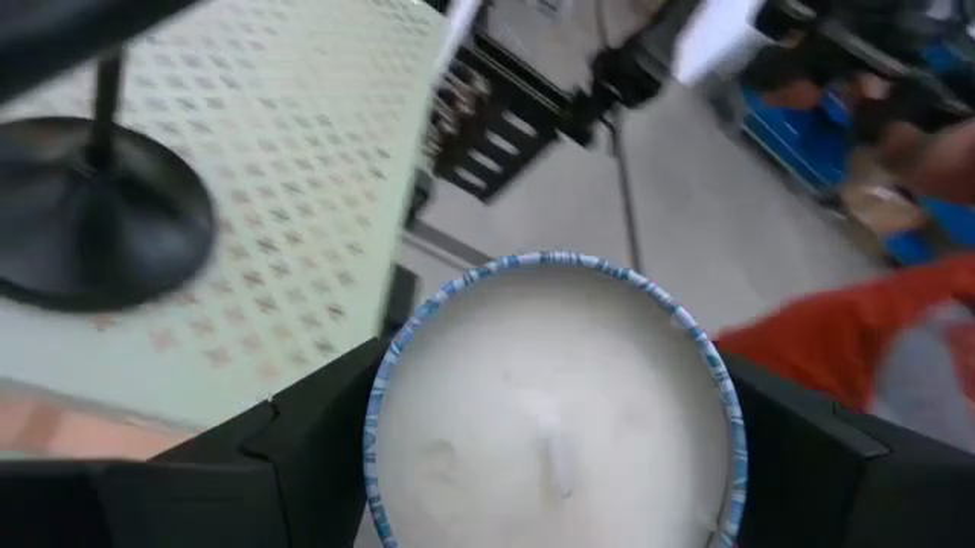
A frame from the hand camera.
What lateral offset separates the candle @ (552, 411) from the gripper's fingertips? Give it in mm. right by 1
